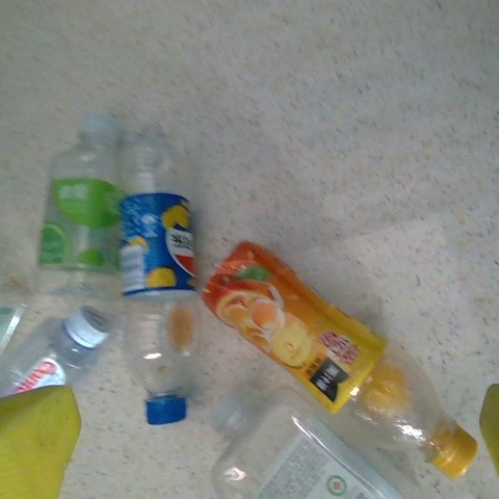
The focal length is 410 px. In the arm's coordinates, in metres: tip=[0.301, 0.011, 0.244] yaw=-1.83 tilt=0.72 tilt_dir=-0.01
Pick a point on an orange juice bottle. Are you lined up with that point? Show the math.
Orange juice bottle: at (377, 394)
Where the gripper would land, going straight down: (334, 370)
Error right in the picture ≈ 0.026 m
Error up in the picture ≈ -0.015 m
Picture right, in the arm's axes = (cos(yaw), sin(yaw)) = (cos(-1.83), sin(-1.83)) = (-0.256, -0.967)
Picture up, in the arm's axes = (-sin(yaw), cos(yaw)) = (0.967, -0.256)
Move = error right · picture right + error up · picture up = 0.026 · (-0.256, -0.967) + (-0.015) · (0.967, -0.256) = (-0.021, -0.021) m
Goal = tip + move = (0.301, 0.011) + (-0.021, -0.021) = (0.280, -0.010) m
Distance to move = √((-0.021)² + (-0.021)²) = 0.030 m
Lined up (within 0.02 m)? 0.030 ≥ 0.02, so no
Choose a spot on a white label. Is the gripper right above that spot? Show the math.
White label: at (47, 373)
Where the gripper would land, going straight down: (334, 370)
Error right in the picture ≈ -0.219 m
Error up in the picture ≈ -0.004 m
Picture right, in the arm's axes = (cos(yaw), sin(yaw)) = (cos(-1.83), sin(-1.83)) = (-0.256, -0.967)
Picture up, in the arm's axes = (-sin(yaw), cos(yaw)) = (0.967, -0.256)
Move = error right · picture right + error up · picture up = -0.219 · (-0.256, -0.967) + (-0.004) · (0.967, -0.256) = (0.052, 0.213) m
Goal = tip + move = (0.301, 0.011) + (0.052, 0.213) = (0.353, 0.224) m
Distance to move = √(0.052² + 0.213²) = 0.219 m
Lined up (within 0.02 m)? 0.219 ≥ 0.02, so no
